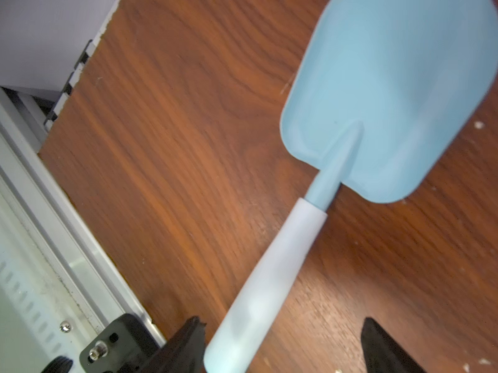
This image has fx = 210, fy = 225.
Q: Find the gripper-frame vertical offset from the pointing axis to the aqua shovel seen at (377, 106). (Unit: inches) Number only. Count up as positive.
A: 3.2
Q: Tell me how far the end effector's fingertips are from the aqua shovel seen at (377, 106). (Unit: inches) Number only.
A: 4.3
